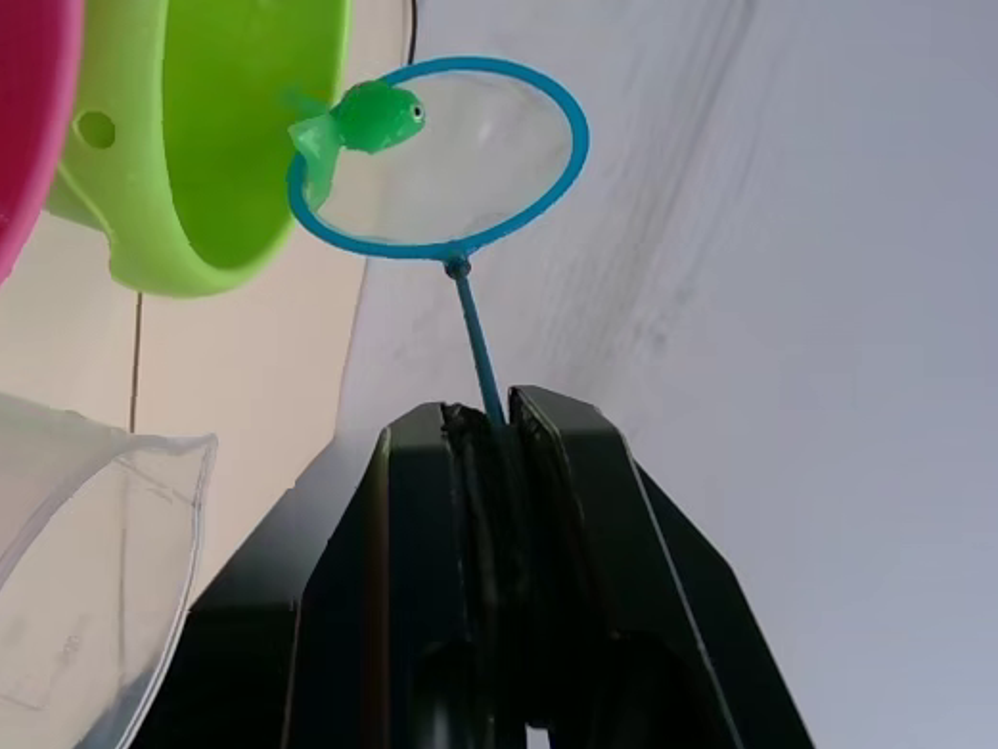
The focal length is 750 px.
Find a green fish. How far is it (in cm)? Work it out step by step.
Pixel: (376, 113)
Endpoints: (307, 165), (404, 91)
Size in the image = √((404 − 307)² + (165 − 91)²) = 122 px
True size ≈ 3.1 cm
Distance = focal length × true size / size in the image = 750 × 3.1 / 122 = 19.1 cm
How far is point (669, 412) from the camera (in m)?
0.673
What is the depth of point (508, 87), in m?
0.192
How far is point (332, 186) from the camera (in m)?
0.184
